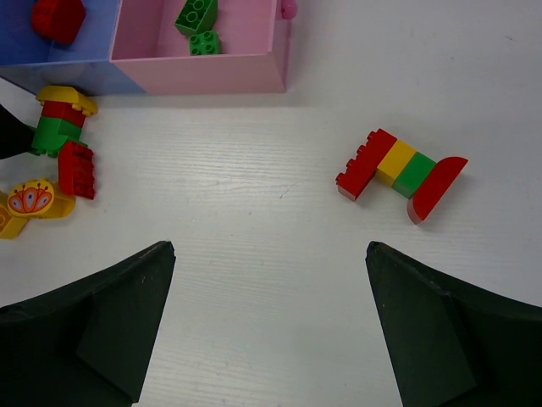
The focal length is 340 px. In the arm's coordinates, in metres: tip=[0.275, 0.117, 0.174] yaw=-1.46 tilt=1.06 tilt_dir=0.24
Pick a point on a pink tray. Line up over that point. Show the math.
Pink tray: at (212, 71)
Going straight down, the gripper lands at: (311, 258)
Offset right in the image: about -0.087 m
Offset up in the image: about 0.181 m
Image right, in the arm's axes = (cos(yaw), sin(yaw)) = (cos(-1.46), sin(-1.46)) = (0.111, -0.994)
Image up, in the arm's axes = (-sin(yaw), cos(yaw)) = (0.994, 0.111)
Move = offset right * image right + offset up * image up = -0.087 * (0.111, -0.994) + 0.181 * (0.994, 0.111) = (0.170, 0.107) m
New position = tip + move = (0.275, 0.117) + (0.170, 0.107) = (0.445, 0.224) m
Length of the move = sqrt(0.170^2 + 0.107^2) = 0.201 m
Lined up already (within 0.02 m)? 0.201 >= 0.02, so no
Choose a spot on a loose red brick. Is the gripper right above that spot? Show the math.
Loose red brick: at (77, 170)
Going straight down, the gripper lands at: (311, 258)
Offset right in the image: about -0.253 m
Offset up in the image: about 0.098 m
Image right, in the arm's axes = (cos(yaw), sin(yaw)) = (cos(-1.46), sin(-1.46)) = (0.111, -0.994)
Image up, in the arm's axes = (-sin(yaw), cos(yaw)) = (0.994, 0.111)
Move = offset right * image right + offset up * image up = -0.253 * (0.111, -0.994) + 0.098 * (0.994, 0.111) = (0.069, 0.262) m
New position = tip + move = (0.275, 0.117) + (0.069, 0.262) = (0.344, 0.379) m
Length of the move = sqrt(0.069^2 + 0.262^2) = 0.271 m
Lined up (within 0.02 m)? 0.271 >= 0.02, so no
